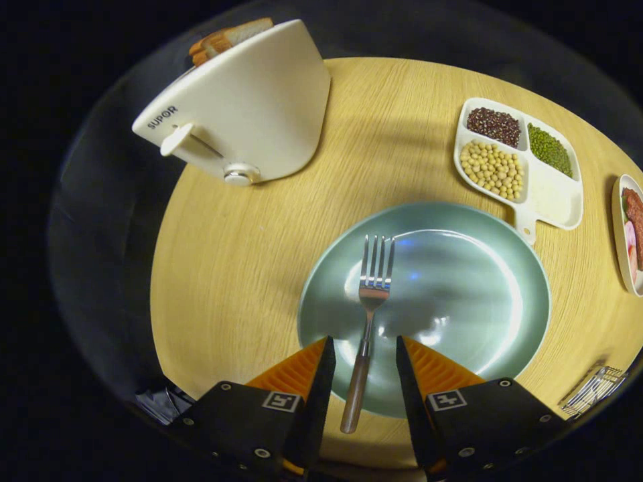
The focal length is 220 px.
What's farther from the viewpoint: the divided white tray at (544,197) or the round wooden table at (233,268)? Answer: The round wooden table.
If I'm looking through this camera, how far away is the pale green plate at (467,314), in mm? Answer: ~142 millimetres.
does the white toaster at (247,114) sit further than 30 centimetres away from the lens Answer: No.
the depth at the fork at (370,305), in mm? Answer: ~169 millimetres.
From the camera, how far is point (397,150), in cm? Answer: ~19.9 centimetres.
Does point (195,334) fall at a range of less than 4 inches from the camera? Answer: No.
